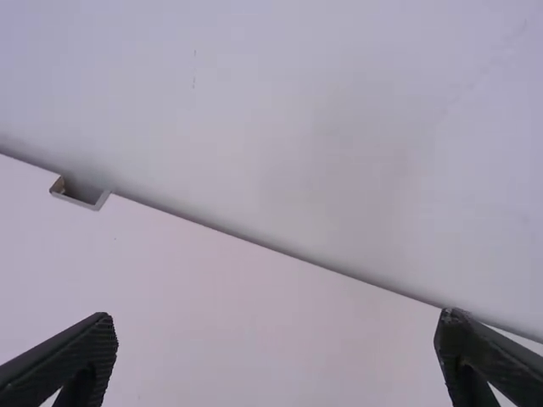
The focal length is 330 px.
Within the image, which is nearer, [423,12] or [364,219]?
[423,12]

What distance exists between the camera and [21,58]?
0.322 meters

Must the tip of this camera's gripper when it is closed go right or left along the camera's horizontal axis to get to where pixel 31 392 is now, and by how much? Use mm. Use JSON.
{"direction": "left", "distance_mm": 47}

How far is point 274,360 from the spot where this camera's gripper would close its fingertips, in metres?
0.323

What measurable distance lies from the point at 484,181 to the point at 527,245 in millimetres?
122

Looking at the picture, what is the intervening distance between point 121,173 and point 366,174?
0.305m

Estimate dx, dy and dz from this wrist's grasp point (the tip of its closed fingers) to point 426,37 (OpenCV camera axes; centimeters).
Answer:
(10.5, -15.2, 13.2)

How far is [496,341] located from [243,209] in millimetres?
369

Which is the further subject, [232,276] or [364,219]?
[232,276]

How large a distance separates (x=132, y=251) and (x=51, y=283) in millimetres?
89

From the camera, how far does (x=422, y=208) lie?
357 millimetres

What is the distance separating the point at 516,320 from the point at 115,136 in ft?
2.010

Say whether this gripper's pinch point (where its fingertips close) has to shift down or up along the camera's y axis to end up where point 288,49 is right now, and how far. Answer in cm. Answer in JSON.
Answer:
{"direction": "up", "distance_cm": 15.6}

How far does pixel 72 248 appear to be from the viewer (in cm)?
38.4

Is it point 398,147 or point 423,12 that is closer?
point 423,12

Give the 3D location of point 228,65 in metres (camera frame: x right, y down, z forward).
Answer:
(-0.037, -0.118, 0.277)

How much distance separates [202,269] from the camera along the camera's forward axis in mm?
418

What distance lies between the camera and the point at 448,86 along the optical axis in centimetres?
24.9

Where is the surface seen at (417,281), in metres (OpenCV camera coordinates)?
(0.207, 0.105, 0.472)

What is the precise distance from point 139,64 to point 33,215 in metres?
0.235

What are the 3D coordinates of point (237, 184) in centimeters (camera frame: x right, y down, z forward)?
(-4.2, -2.7, 39.4)

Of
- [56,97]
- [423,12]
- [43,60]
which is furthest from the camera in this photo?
[56,97]

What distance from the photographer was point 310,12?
0.754 ft

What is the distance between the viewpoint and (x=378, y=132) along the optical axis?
29.5 centimetres

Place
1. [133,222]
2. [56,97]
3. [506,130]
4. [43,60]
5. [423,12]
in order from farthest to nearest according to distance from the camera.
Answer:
[133,222] > [56,97] > [43,60] > [506,130] > [423,12]

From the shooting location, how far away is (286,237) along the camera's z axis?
0.457m

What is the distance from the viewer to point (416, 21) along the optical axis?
220mm
